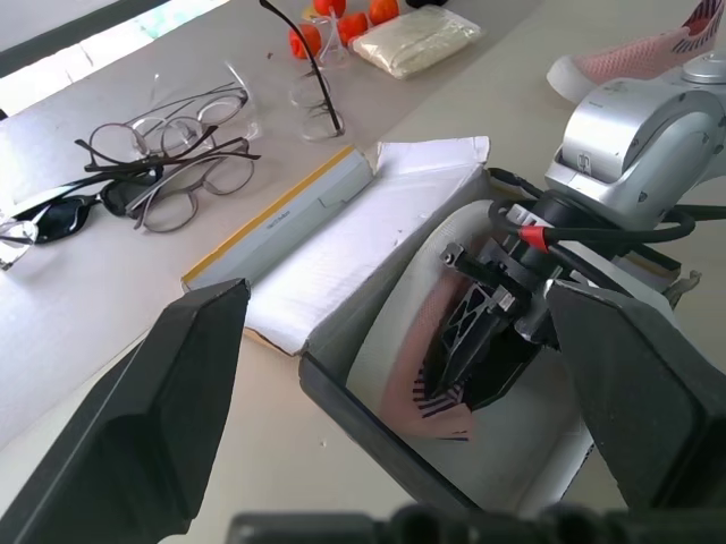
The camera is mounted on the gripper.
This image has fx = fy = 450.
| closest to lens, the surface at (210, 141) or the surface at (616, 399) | the surface at (616, 399) |
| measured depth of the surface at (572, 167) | 9.2 inches |
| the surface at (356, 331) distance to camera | 11.1 inches |
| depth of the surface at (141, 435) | 2.4 inches |
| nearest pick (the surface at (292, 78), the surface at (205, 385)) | the surface at (205, 385) |
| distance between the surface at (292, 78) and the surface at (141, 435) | 19.8 inches |
